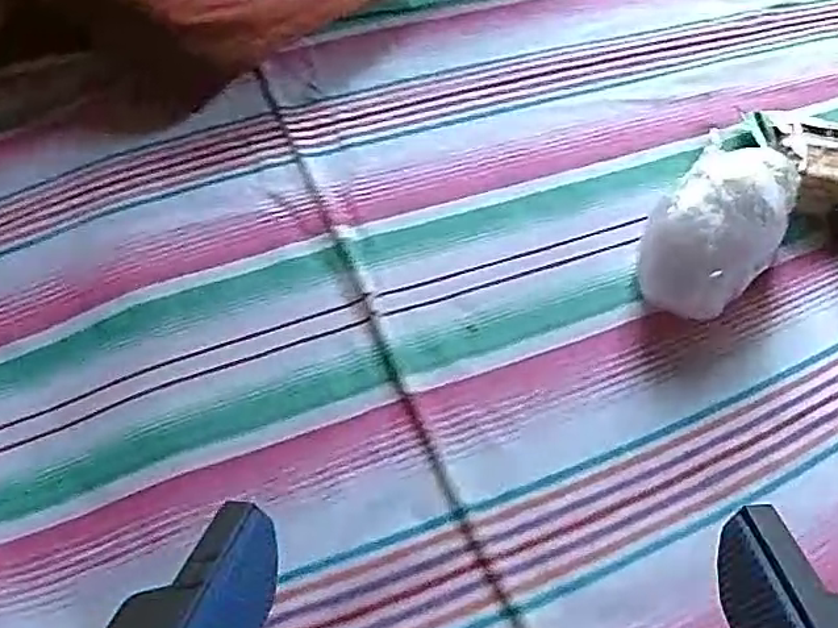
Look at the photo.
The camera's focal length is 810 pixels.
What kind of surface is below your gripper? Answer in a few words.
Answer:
A striped, multicoloured cloth
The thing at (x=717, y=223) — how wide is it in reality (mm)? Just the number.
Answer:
39
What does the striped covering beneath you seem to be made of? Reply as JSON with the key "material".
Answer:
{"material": "fabric"}
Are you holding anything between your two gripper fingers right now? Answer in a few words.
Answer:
No, nothing between them
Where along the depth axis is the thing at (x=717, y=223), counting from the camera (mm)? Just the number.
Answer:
249
